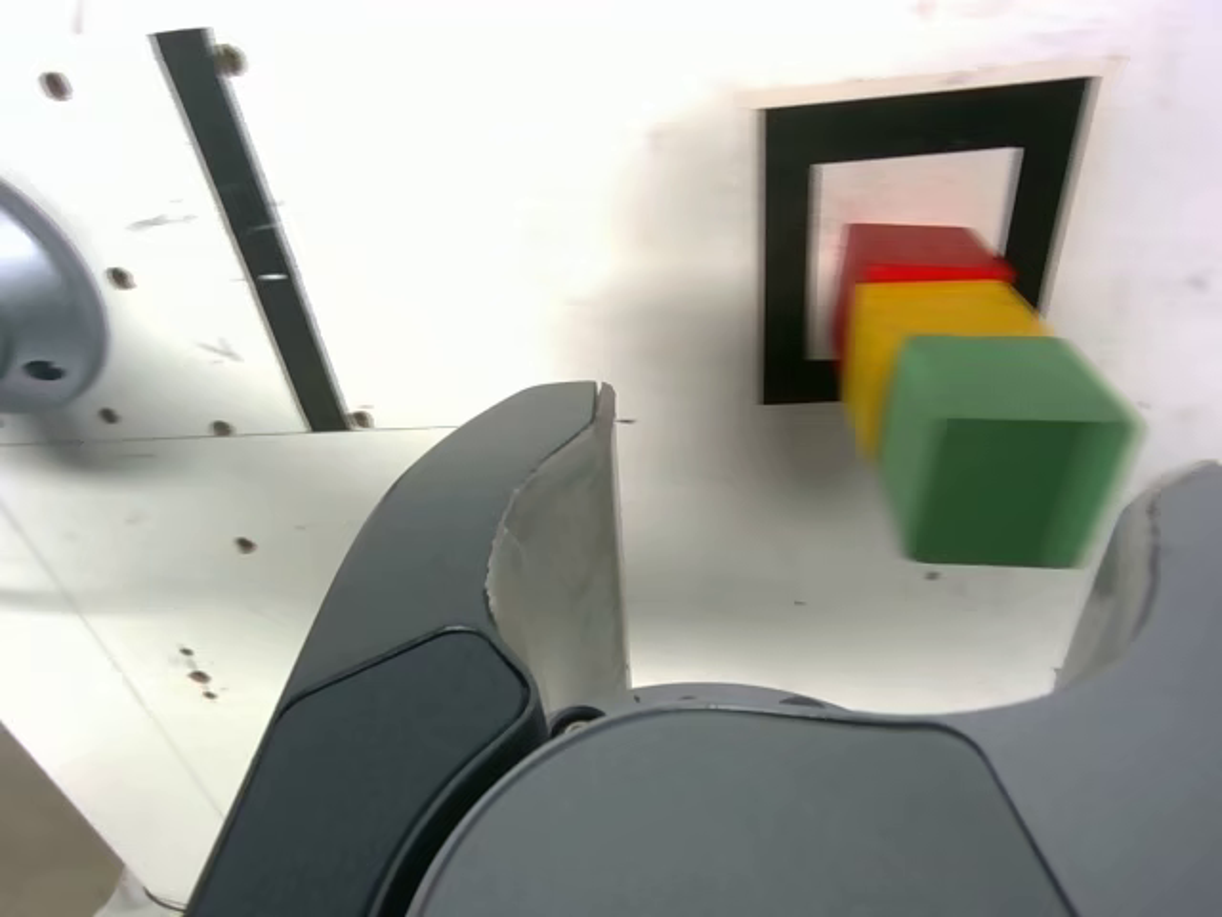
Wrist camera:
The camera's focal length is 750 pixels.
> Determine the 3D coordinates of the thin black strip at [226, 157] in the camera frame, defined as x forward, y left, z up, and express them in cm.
(25.5, 13.1, 10.4)
